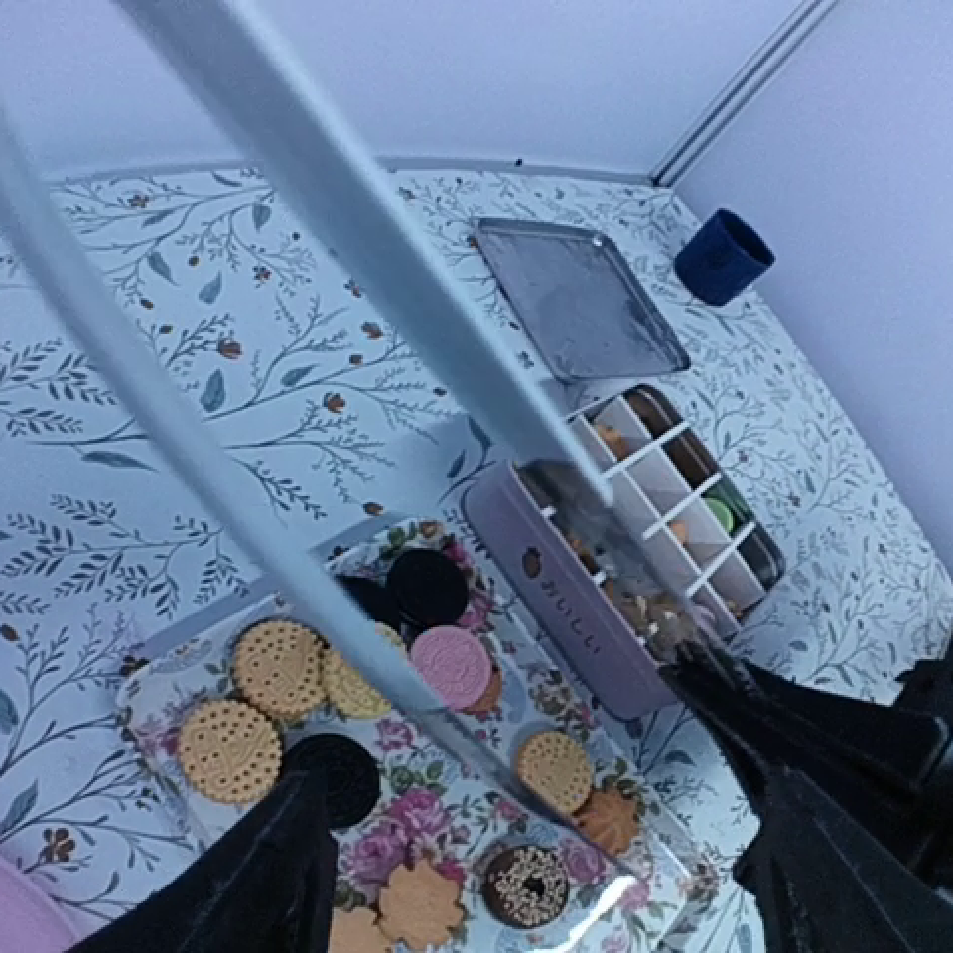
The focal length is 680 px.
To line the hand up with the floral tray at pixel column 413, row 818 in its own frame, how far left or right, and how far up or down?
left: 6.4 centimeters / down: 19.3 centimeters
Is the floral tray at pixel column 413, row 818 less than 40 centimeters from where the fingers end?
yep
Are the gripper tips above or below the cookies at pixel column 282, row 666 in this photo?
below
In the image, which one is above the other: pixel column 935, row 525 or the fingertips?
pixel column 935, row 525
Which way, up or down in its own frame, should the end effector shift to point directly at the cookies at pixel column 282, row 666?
down
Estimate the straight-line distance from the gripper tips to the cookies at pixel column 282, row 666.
23.6 centimeters
